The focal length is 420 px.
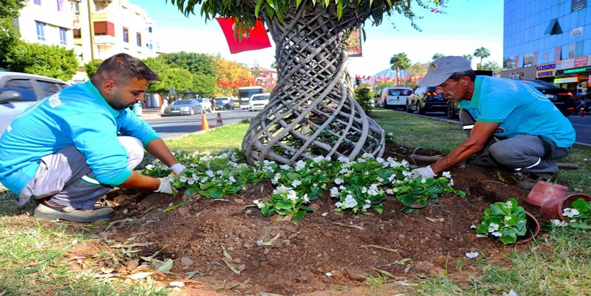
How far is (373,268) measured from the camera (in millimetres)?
2078

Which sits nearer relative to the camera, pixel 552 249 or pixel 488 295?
pixel 488 295

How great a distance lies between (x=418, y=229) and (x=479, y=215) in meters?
0.43

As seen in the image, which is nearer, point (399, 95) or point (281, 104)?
point (281, 104)

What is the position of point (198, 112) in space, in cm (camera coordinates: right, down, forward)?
(-773, -281, 3334)

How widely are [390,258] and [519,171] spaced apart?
190 centimetres

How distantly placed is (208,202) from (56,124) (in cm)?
111

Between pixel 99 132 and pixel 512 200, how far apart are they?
8.07 ft

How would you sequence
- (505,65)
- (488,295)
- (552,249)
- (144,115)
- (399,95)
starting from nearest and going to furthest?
1. (488,295)
2. (552,249)
3. (399,95)
4. (144,115)
5. (505,65)

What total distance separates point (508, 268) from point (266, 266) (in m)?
1.16

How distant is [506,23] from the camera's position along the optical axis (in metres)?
57.7

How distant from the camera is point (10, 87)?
21.7ft

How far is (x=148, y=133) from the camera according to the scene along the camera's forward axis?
11.8 feet

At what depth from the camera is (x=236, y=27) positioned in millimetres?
3676

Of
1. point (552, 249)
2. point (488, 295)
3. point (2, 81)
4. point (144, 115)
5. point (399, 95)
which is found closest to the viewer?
point (488, 295)

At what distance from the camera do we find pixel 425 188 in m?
2.56

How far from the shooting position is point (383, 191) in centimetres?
263

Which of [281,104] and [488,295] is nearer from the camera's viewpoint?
[488,295]

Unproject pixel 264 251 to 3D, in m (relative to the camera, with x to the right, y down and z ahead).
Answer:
(-0.17, 0.57, 2.30)

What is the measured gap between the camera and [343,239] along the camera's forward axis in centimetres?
235

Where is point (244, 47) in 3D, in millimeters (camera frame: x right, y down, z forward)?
(-740, -1446, 6027)

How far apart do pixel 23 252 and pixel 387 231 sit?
75.8 inches

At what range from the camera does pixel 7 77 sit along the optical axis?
668 cm
